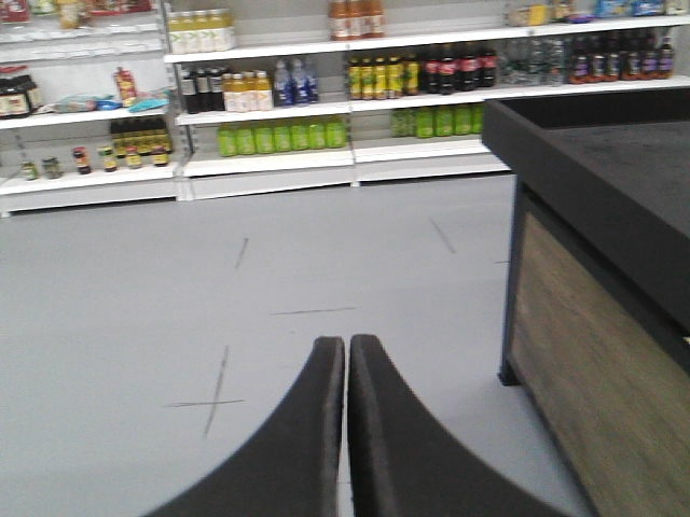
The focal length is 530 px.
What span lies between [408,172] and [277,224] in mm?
816

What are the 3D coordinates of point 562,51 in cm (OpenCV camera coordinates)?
(117.3, -102.1, 284.9)

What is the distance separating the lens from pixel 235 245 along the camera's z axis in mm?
2357

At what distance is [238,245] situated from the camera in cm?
235.4

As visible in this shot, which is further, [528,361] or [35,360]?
[35,360]

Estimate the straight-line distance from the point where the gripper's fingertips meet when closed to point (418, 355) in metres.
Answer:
1.511

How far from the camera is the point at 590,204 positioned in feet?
2.582

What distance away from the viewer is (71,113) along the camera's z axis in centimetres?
277.0

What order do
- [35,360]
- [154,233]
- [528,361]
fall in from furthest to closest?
[154,233], [35,360], [528,361]

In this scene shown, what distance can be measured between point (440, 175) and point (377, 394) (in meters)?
2.910

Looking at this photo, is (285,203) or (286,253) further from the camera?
(285,203)

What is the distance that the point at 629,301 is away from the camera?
2.702ft

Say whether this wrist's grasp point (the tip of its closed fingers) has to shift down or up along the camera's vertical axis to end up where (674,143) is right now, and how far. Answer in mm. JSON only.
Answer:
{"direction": "up", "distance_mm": 227}

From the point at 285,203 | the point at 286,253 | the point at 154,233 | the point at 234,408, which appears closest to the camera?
the point at 234,408

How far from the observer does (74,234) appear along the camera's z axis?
258.1cm

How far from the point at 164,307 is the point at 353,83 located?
1.587 m

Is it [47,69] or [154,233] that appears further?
[47,69]

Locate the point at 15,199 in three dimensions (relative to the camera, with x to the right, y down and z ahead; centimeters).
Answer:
(-168.5, -22.6, 280.0)

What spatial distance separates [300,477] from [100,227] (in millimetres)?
2816

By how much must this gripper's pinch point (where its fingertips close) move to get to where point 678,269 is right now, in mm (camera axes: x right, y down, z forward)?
(378, 0, 482)

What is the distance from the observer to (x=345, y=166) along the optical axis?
2.861 meters

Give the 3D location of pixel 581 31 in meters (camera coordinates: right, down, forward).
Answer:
(1.209, -1.065, 2.700)

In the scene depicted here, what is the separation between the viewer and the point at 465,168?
2908 mm

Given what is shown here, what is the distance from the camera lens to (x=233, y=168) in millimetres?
2842

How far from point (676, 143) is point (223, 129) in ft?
7.598

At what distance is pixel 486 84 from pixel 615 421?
2371mm

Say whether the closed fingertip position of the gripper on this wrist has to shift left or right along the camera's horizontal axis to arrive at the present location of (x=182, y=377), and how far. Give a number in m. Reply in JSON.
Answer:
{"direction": "left", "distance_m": 0.462}
